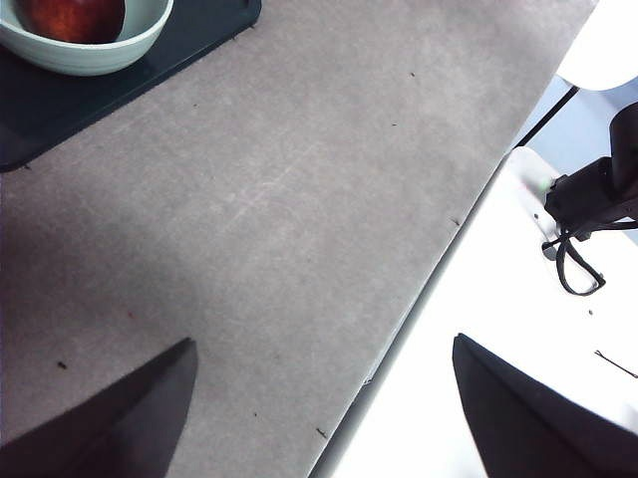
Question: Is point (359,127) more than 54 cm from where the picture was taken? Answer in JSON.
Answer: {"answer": false}

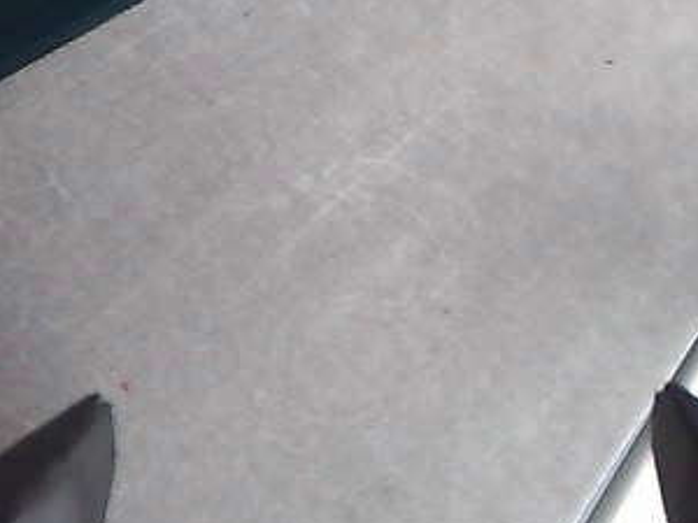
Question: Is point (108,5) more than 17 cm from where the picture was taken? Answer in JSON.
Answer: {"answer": true}

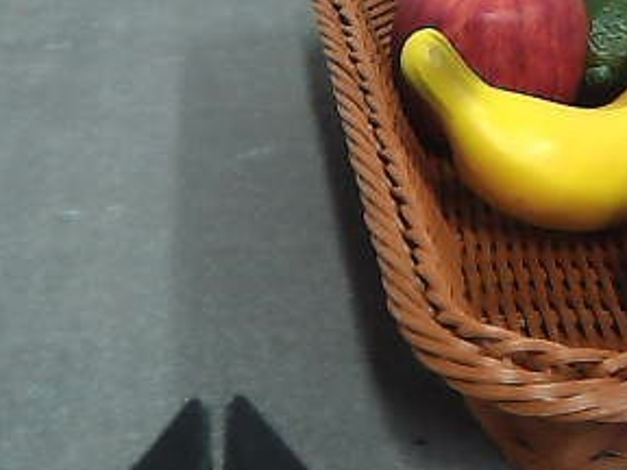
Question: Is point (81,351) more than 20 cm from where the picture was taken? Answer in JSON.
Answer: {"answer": true}

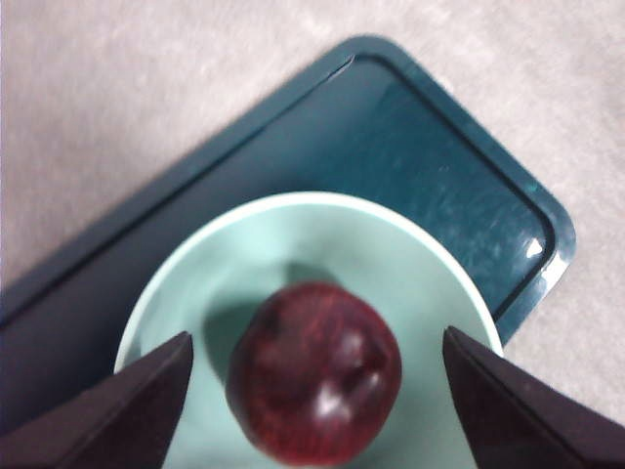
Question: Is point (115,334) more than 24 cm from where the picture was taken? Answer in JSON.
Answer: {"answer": false}

